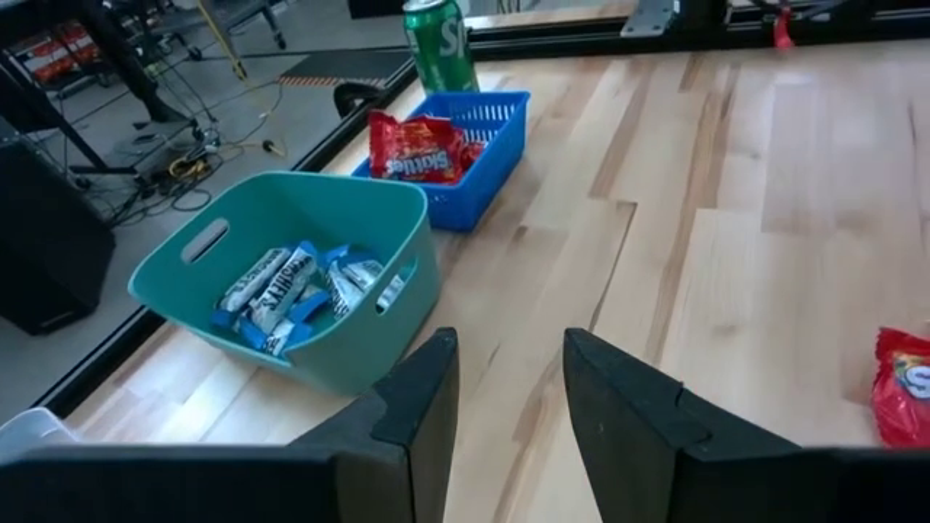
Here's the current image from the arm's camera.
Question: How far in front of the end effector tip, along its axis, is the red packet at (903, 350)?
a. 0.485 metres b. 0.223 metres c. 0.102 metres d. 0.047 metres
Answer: c

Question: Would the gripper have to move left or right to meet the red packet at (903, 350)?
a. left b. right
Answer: b

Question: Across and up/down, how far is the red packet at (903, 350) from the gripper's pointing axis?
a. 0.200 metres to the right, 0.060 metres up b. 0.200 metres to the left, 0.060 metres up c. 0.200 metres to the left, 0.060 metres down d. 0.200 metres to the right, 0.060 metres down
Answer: d

